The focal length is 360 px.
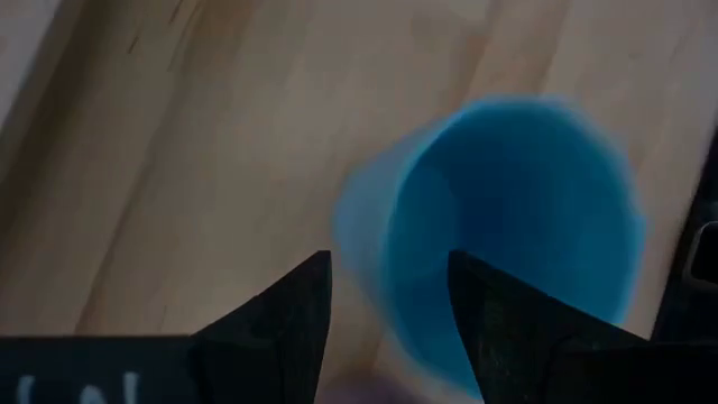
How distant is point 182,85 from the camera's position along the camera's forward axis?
0.156 metres

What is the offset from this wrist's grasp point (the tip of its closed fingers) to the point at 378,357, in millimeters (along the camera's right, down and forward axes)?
(-1, 59, 78)

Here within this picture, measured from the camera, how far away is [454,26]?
194 mm

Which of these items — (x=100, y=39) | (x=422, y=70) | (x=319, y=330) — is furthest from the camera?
(x=422, y=70)

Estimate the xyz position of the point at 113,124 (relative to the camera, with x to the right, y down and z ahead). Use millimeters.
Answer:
(-102, -34, 149)

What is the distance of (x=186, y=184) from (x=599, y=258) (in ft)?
0.535

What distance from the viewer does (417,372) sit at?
195 mm

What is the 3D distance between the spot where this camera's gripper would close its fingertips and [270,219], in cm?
7.9

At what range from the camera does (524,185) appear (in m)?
0.149

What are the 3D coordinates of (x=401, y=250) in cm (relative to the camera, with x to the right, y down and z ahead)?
(2.0, 2.3, 18.6)

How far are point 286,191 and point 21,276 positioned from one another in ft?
0.352

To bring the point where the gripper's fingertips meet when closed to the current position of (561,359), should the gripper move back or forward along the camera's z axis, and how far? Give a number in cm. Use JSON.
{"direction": "back", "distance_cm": 5.4}

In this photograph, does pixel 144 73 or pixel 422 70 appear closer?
pixel 144 73

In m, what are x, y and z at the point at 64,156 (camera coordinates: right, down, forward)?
(-0.118, -0.019, 0.143)

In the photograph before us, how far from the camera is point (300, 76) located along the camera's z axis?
0.171m

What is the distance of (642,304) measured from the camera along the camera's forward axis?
0.803ft

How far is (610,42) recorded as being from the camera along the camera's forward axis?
0.746 feet

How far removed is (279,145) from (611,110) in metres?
0.210

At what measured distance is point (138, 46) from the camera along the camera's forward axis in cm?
15.1

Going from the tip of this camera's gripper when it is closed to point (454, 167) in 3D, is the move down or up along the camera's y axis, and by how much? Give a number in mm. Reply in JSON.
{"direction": "up", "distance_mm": 38}

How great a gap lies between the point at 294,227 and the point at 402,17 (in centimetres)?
11.9

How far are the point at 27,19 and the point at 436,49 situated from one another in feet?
0.540

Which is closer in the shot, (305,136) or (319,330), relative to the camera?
(319,330)

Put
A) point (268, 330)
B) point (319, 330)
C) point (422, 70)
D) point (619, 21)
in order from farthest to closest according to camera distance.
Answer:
point (619, 21)
point (422, 70)
point (319, 330)
point (268, 330)

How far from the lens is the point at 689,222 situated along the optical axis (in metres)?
0.253

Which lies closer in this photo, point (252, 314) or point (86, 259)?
point (252, 314)

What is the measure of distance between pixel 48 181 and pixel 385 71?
15.3 cm
